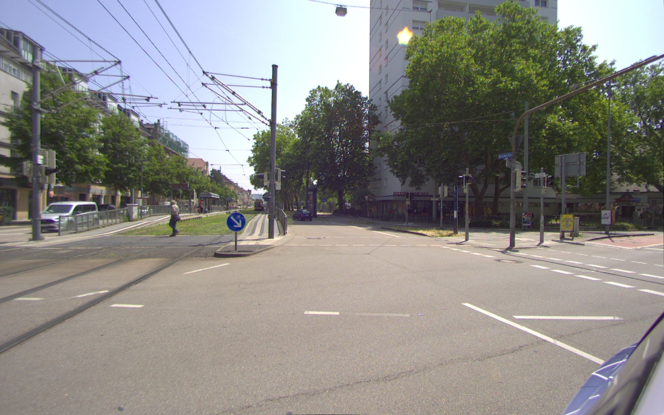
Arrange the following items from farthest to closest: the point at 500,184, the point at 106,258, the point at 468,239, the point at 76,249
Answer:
1. the point at 500,184
2. the point at 468,239
3. the point at 76,249
4. the point at 106,258

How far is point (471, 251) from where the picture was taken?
471 inches

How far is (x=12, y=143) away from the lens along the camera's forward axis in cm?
3377

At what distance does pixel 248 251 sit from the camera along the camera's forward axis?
10454 mm

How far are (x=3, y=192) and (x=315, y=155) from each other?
124ft

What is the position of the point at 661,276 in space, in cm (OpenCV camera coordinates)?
(757, 160, 780)

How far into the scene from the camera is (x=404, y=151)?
3407 cm

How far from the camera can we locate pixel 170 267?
837cm

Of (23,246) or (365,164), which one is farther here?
(365,164)

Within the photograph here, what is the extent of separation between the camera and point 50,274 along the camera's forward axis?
7.34 metres

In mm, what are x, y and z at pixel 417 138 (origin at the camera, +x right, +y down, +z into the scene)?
(8695, -5986, 33020)

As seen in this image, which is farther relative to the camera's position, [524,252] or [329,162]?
[329,162]

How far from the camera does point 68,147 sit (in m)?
30.3

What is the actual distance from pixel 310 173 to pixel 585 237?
52538 millimetres

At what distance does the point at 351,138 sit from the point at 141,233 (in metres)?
39.3

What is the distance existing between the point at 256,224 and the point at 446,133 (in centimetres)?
2107

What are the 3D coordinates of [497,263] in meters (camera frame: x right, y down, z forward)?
(4.58, 1.55, 9.27)

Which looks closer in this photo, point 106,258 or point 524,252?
point 106,258

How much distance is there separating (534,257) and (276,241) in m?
9.53

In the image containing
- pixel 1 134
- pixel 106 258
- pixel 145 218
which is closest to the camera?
pixel 106 258

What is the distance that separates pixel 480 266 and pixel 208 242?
1032cm

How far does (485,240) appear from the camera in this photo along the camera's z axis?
55.1ft

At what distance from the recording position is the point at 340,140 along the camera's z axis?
5790cm
